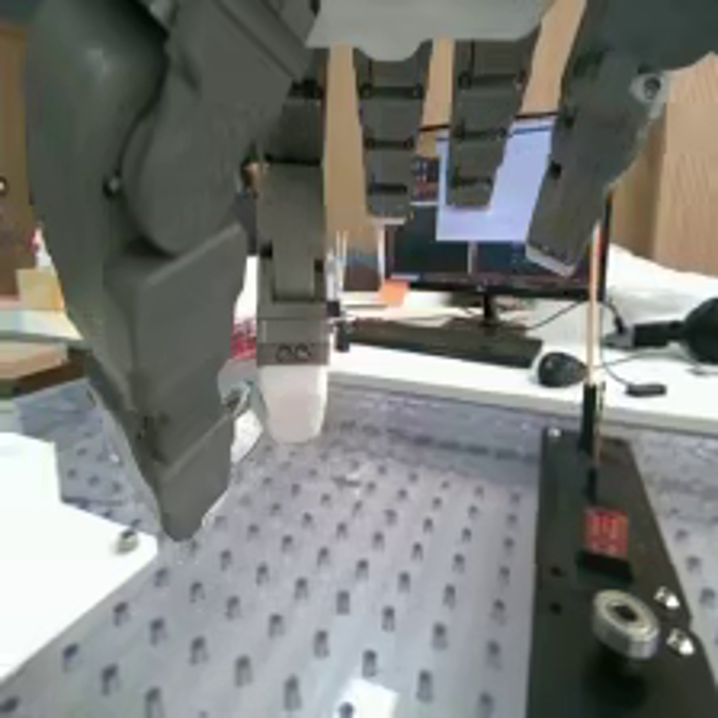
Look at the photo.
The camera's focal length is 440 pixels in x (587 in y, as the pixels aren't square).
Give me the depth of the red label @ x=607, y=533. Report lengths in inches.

approx. 9.1 in

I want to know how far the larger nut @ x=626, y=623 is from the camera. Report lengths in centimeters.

approx. 17.5 cm

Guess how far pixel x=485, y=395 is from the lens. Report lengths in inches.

approx. 29.2 in

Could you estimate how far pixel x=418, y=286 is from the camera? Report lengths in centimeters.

approx. 117.0 cm

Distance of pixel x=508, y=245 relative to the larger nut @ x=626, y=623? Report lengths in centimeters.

approx. 95.0 cm

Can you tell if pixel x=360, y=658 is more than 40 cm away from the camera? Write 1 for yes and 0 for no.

0

